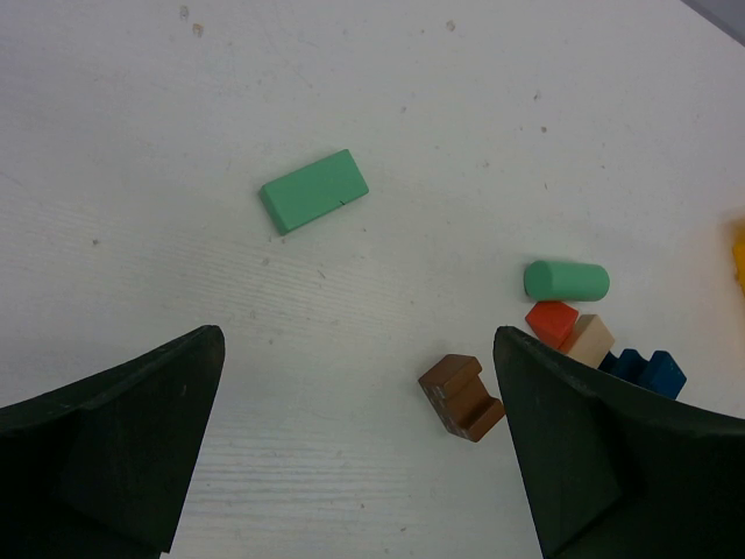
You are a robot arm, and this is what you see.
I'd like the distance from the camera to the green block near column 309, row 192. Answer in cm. 26.1 centimeters.
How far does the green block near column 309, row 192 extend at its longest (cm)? 6.0 centimeters.
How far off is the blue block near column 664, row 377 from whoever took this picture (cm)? 31.8 centimeters.
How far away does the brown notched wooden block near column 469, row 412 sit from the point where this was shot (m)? 0.282 meters.
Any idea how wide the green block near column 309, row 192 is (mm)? 29 millimeters.
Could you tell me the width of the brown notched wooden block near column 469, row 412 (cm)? 3.4 centimeters.
